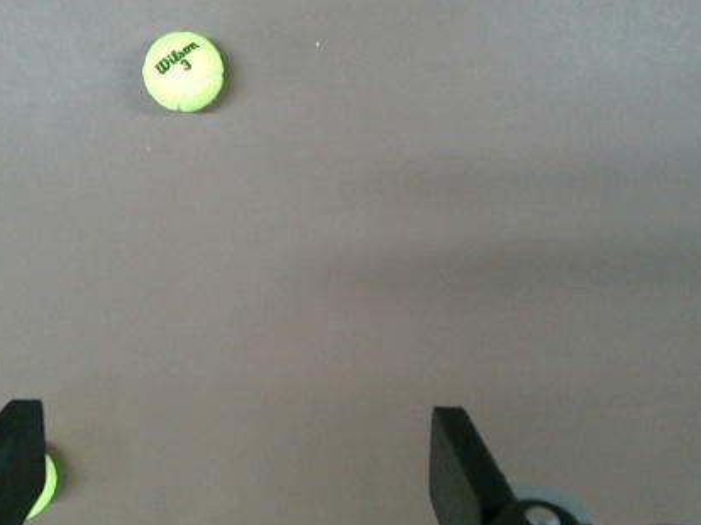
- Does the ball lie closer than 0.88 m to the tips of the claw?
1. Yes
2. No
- 1
